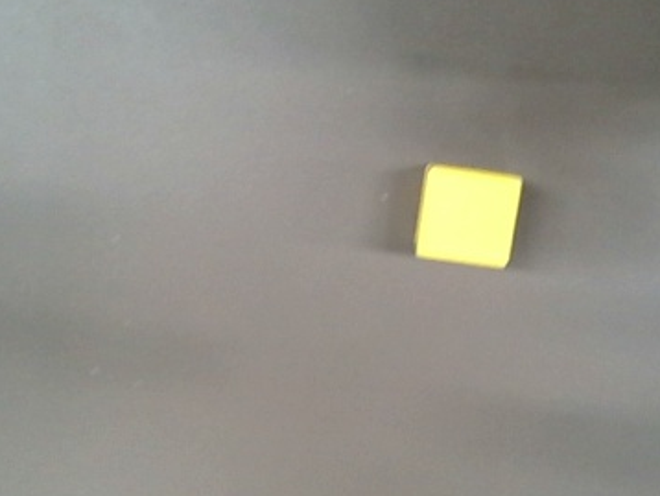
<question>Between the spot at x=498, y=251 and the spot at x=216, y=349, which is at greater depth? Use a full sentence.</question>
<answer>Comparing the spot at x=216, y=349 and the spot at x=498, y=251, the more distant object is the spot at x=216, y=349.</answer>
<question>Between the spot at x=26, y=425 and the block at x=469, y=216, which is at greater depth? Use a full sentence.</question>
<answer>Comparing the block at x=469, y=216 and the spot at x=26, y=425, the more distant object is the spot at x=26, y=425.</answer>
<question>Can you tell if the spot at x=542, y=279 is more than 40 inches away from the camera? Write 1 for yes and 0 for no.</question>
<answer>0</answer>
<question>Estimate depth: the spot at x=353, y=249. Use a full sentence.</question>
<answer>Relative to the camera, the spot at x=353, y=249 sits at a depth of 17.6 inches.</answer>
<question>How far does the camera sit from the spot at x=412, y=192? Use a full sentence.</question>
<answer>From where the picture was taken, the spot at x=412, y=192 is about 17.2 inches away.</answer>
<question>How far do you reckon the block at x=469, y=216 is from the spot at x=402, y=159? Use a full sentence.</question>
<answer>The straight-line distance between the block at x=469, y=216 and the spot at x=402, y=159 is 2.7 inches.</answer>
